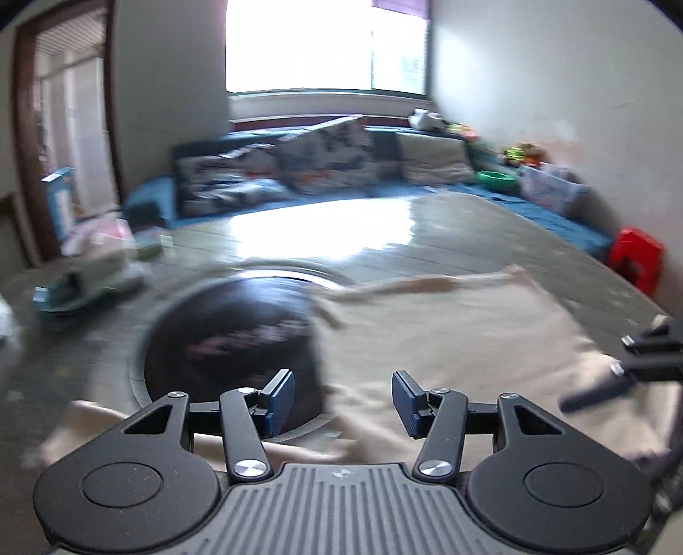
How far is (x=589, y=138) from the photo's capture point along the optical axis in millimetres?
1422

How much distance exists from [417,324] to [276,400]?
0.201 m

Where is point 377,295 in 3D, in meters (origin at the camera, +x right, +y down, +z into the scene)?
(0.036, -0.006, 0.330)

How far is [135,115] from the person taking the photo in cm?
137.6

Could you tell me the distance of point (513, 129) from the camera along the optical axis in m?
2.004

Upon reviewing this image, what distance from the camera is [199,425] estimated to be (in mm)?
85

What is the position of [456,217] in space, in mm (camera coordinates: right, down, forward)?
(213, -156, 554)

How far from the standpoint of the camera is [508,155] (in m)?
1.988

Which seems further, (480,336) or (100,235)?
(100,235)

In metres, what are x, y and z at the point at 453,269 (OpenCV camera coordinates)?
(0.139, -0.040, 0.385)

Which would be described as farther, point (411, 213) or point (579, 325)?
point (411, 213)

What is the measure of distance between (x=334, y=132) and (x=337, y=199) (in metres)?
0.521

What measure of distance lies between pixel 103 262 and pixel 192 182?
1.448 metres

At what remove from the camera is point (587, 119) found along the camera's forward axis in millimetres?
1375

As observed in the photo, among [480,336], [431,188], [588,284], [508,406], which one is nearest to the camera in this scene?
[508,406]

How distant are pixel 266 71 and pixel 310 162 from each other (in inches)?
48.52

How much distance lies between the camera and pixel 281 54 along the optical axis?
206.8cm

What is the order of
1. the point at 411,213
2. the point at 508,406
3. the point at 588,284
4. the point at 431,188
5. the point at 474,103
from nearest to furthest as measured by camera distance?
the point at 508,406 → the point at 588,284 → the point at 411,213 → the point at 431,188 → the point at 474,103

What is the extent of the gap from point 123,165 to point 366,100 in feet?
6.913

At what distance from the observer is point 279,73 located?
217.1 cm

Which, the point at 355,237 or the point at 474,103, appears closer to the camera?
the point at 355,237

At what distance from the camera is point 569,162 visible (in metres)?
1.654

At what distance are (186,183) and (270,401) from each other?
5.896 feet
